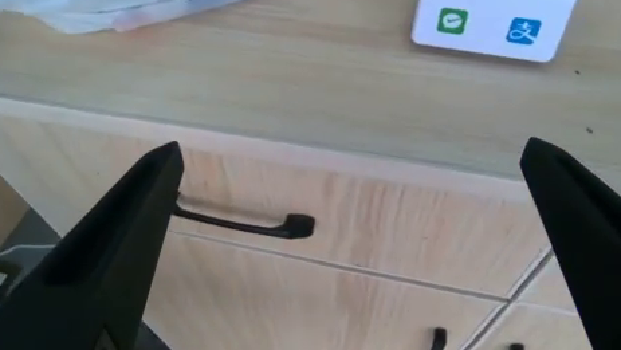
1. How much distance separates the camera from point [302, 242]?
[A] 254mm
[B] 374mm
B
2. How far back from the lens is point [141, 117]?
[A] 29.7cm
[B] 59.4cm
A
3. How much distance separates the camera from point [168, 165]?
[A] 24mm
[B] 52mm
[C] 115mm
C
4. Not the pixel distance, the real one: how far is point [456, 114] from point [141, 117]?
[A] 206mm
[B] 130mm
A
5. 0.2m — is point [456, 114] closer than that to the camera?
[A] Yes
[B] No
B
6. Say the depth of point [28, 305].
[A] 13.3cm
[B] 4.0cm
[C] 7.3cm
C
